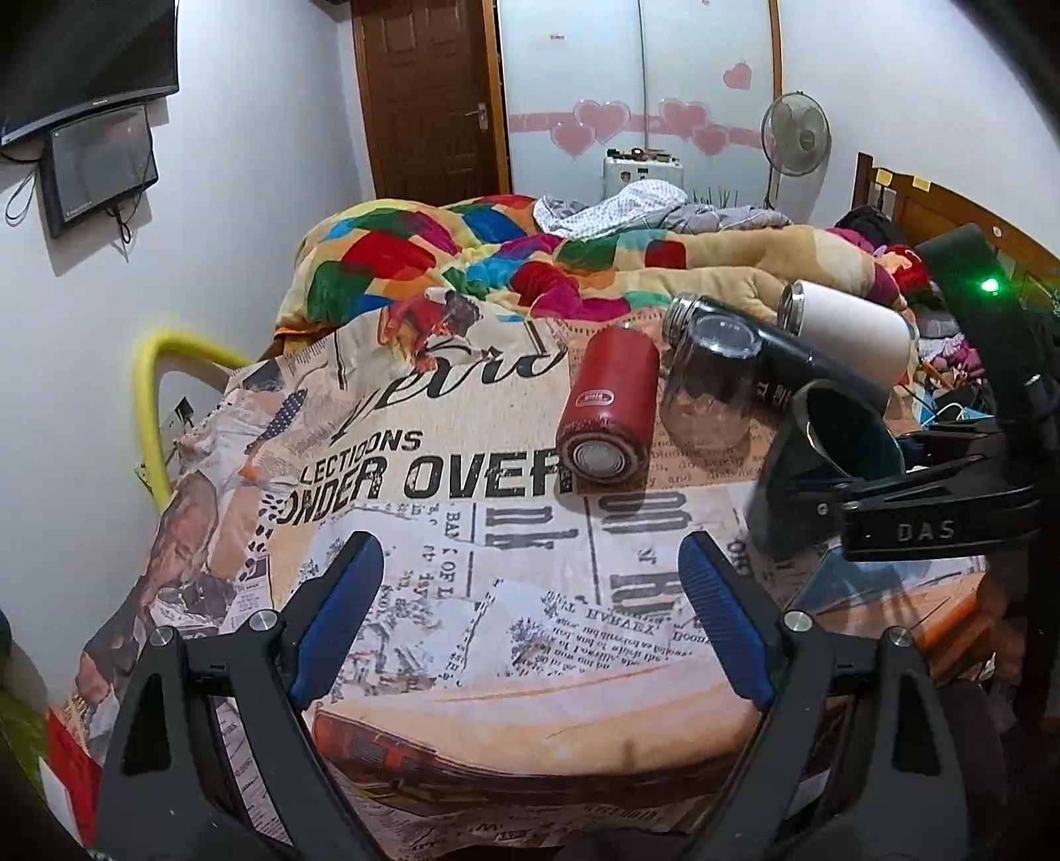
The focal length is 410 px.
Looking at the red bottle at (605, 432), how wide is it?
6 cm.
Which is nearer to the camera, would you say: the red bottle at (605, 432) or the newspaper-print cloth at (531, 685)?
The newspaper-print cloth.
